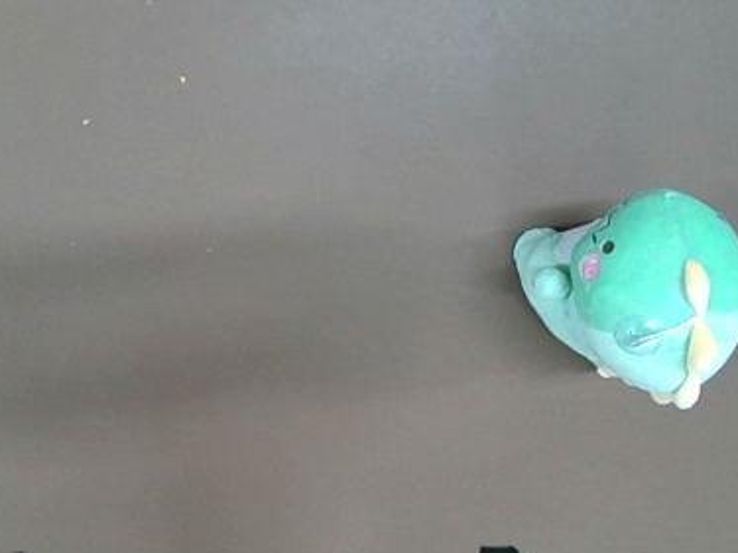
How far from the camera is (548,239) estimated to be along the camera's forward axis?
0.57m

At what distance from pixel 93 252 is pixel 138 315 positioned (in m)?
0.06

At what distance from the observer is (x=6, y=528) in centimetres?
64.5

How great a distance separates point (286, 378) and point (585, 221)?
270 millimetres

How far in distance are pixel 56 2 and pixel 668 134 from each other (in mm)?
475

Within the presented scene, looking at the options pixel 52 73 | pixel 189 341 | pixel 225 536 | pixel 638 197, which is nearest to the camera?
pixel 638 197

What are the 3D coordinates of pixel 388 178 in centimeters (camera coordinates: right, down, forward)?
(1.4, -7.6, 59.7)

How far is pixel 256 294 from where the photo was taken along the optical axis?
0.61m

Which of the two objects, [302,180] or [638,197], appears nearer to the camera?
[638,197]

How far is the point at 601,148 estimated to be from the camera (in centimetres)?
60.2

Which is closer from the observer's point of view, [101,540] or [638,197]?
[638,197]

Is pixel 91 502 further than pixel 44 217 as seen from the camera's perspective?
Yes

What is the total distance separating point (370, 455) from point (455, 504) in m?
0.09

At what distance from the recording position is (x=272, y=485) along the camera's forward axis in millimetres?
649

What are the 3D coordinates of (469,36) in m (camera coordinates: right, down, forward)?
(0.074, -0.179, 0.578)

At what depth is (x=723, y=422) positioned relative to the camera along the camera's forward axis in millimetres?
658

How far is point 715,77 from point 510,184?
6.68 inches

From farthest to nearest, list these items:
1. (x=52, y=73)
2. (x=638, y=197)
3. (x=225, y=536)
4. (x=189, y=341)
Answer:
(x=225, y=536) → (x=189, y=341) → (x=52, y=73) → (x=638, y=197)

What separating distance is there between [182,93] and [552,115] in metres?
0.28

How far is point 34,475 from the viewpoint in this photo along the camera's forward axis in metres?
0.64

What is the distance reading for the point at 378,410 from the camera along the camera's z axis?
0.64m

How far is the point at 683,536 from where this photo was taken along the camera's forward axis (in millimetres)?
680

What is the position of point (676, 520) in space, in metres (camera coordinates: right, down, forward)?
(0.264, 0.212, 0.676)
